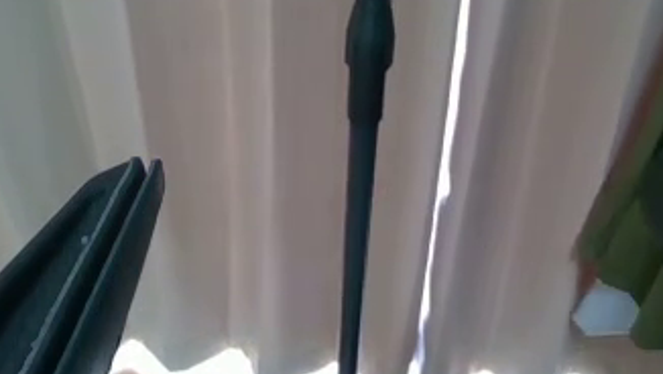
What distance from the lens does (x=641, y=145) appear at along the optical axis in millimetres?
710

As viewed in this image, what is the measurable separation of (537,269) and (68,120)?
638 millimetres

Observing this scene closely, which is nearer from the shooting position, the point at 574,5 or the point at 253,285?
the point at 574,5

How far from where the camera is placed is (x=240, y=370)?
110.3 cm

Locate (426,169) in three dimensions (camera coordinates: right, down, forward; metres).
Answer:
(0.113, -0.021, 0.787)

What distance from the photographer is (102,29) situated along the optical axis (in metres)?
0.746

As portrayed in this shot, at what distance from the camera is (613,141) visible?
29.29 inches

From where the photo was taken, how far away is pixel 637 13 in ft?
2.160

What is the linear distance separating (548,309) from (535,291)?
0.118 ft

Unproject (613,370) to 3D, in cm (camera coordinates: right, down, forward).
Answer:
(44.0, 28.7, 100.8)

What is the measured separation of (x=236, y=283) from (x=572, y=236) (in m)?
0.464

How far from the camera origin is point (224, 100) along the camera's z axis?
769 millimetres

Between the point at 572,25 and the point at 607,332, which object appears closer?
the point at 572,25

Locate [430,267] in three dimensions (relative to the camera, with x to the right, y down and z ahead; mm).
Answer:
(133, 107, 881)

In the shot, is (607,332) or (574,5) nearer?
(574,5)

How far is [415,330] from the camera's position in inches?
37.23

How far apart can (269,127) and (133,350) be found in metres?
0.553

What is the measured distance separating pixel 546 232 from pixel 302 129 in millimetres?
342

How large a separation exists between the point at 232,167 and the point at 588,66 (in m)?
0.427

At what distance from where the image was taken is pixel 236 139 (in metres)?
0.794

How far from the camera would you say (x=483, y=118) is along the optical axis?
0.746m
